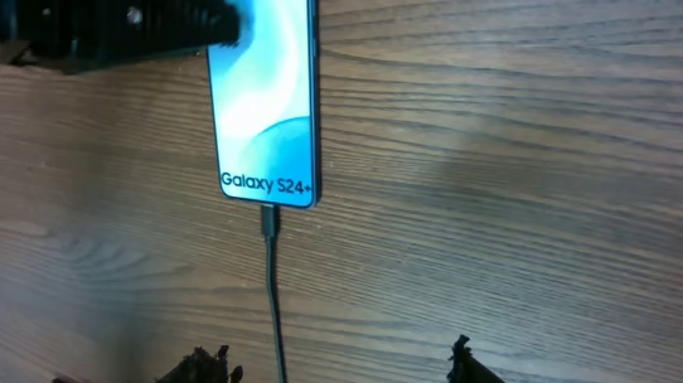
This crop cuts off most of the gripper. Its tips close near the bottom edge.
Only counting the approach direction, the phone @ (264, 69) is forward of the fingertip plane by 19 cm.
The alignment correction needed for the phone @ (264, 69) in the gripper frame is 5 cm to the left and 5 cm up.
